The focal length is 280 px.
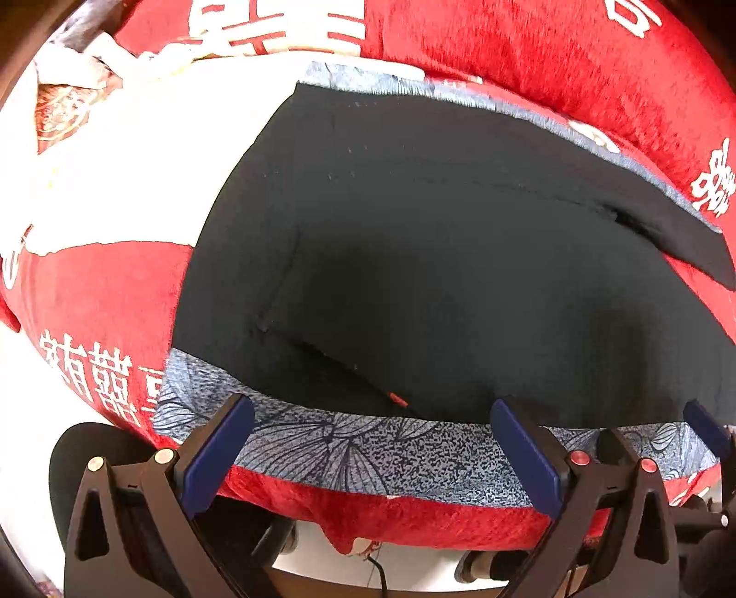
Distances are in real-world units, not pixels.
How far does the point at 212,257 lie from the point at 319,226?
58 mm

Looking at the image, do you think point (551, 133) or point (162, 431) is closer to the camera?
point (162, 431)

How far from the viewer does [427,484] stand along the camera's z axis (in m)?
0.099

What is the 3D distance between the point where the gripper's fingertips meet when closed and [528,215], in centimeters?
12.4

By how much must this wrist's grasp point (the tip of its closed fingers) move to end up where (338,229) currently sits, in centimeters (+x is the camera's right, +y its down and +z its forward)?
(-1.4, -7.4, 0.1)

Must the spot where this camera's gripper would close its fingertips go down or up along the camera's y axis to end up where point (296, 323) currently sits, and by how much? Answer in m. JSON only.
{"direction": "up", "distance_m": 0.030}

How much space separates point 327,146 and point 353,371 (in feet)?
0.424

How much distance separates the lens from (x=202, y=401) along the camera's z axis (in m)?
0.109

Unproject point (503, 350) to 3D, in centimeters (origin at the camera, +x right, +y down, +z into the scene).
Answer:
(5.9, 1.7, 11.5)

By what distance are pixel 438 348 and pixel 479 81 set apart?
1.032 feet

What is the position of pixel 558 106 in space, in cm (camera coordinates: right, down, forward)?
(24.4, -26.4, 23.2)

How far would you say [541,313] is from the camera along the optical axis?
0.118m

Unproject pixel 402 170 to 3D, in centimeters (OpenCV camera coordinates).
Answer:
(1.8, -7.7, 14.0)

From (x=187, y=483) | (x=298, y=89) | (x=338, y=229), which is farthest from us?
(x=298, y=89)

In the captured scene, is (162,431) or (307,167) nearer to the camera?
(162,431)

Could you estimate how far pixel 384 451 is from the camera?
0.105 m

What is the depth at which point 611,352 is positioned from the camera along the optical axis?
0.110m

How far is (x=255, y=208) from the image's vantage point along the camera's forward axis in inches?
5.34

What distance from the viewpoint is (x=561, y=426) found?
0.104 metres

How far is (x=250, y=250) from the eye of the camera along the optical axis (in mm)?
129

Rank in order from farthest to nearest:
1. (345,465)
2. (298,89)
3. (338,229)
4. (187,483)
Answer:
(298,89) > (338,229) > (345,465) > (187,483)

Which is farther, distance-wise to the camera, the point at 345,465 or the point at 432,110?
the point at 432,110

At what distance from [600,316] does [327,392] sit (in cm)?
14.6

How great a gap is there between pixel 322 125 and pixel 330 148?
0.094 ft

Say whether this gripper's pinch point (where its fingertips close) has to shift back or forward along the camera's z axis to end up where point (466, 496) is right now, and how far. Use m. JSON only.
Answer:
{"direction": "back", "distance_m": 0.033}

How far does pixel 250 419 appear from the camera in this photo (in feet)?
0.326

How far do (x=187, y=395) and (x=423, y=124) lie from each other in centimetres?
20.3
